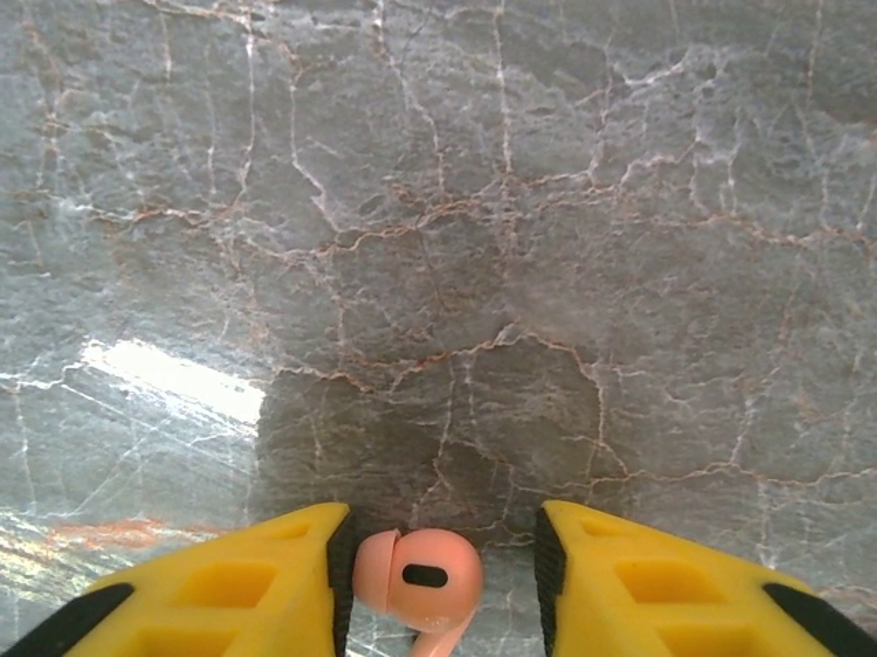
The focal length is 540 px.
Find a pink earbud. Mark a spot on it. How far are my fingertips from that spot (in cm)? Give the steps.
Where the fingertips would meet: pixel (446, 525), depth ≈ 9.3 cm
Pink earbud: pixel (421, 575), depth ≈ 8.4 cm
Ahead = object depth - fingertip depth = 8.4 - 9.3 = -0.9 cm
Right of the fingertips ≈ -0.4 cm
Down from the fingertips ≈ 0.4 cm
Distance = sqrt(ahead^2 + right^2 + down^2) = sqrt((-0.9)^2 + (-0.4)^2 + 0.4^2) = 1.1 cm
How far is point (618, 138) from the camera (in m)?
0.078
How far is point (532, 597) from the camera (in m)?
0.096
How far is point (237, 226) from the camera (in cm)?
8.2
